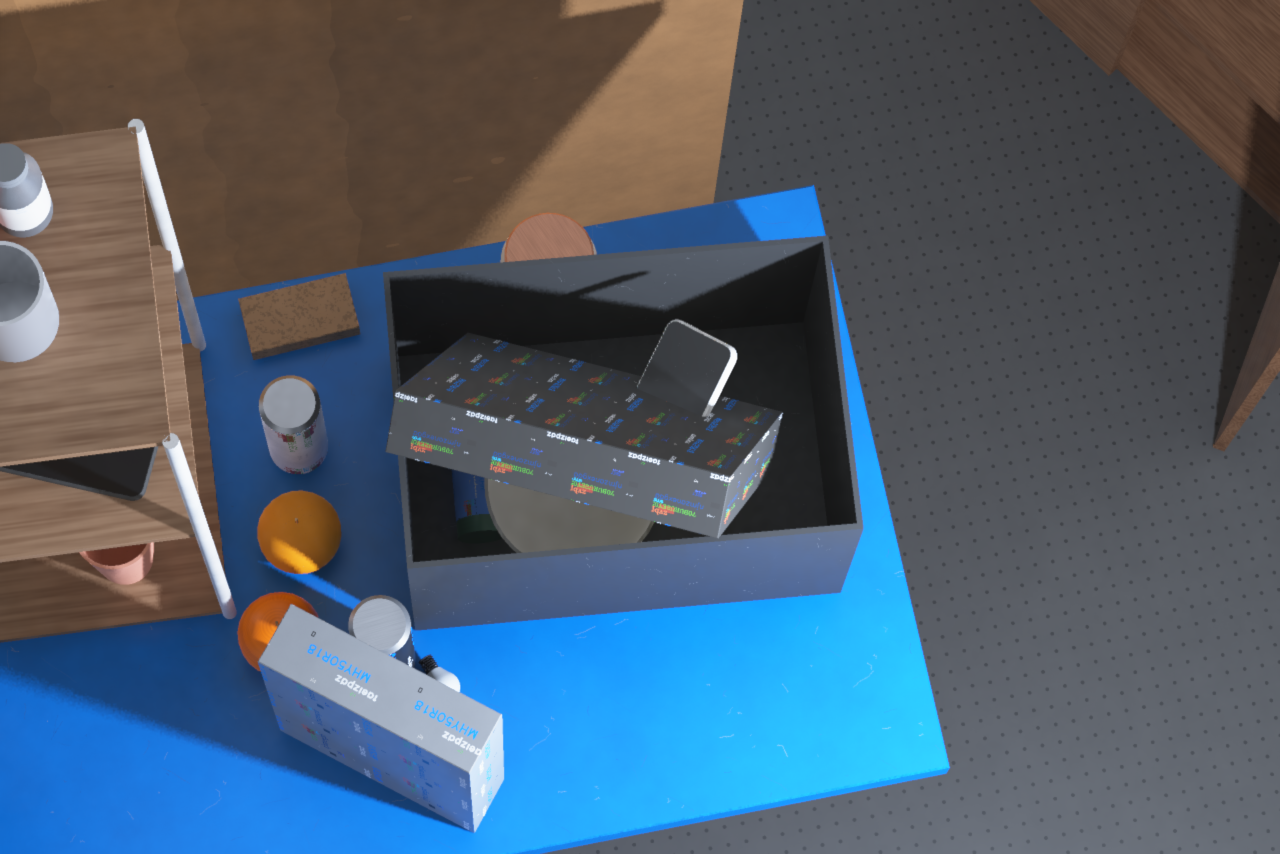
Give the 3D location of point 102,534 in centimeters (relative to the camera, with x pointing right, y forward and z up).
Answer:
(-43.5, 279.3, -8.7)

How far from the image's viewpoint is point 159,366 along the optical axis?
2562 millimetres

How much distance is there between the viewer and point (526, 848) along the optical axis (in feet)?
9.851

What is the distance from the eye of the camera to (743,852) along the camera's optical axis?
385.0 cm

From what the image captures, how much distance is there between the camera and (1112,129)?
4116 millimetres

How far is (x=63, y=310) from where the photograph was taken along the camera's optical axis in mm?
2572

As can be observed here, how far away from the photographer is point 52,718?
9.917 ft

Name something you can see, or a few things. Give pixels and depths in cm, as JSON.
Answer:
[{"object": "can", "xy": [293, 424], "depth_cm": 296.7}]

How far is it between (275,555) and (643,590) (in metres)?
0.324

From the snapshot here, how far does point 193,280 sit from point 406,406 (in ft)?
3.915

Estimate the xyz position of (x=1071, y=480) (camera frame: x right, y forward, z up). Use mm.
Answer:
(499, 3988, -62)

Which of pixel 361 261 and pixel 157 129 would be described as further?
pixel 361 261

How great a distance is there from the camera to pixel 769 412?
9.644ft

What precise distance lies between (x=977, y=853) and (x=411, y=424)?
1.282 metres

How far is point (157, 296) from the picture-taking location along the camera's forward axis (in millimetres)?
2853

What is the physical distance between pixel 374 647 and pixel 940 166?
140.7 centimetres

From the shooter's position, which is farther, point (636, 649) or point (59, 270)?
point (636, 649)

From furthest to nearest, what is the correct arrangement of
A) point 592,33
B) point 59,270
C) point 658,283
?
point 592,33 → point 658,283 → point 59,270
